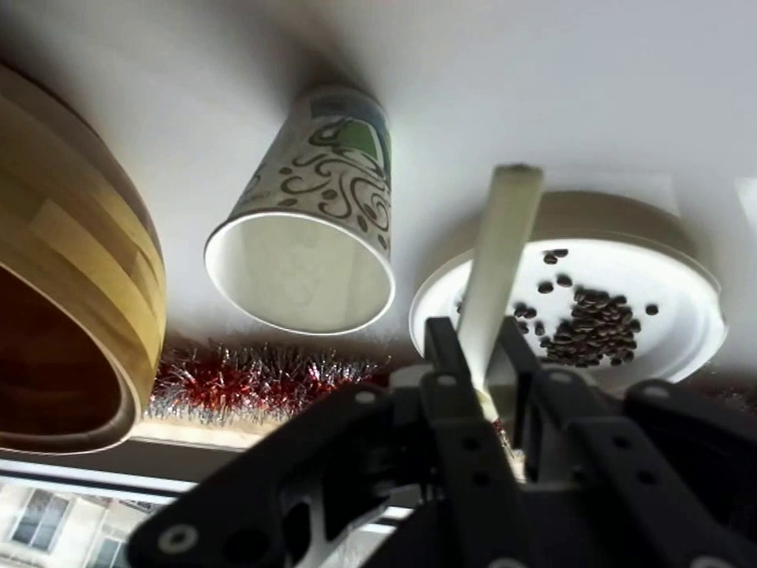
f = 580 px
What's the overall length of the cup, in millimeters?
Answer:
Approximately 116mm.
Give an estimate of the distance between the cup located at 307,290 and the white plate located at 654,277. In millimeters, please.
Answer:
Estimated: 243mm.
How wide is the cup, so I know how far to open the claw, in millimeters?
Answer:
Just about 71mm.
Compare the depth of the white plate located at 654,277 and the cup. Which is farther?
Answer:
The white plate is farther.
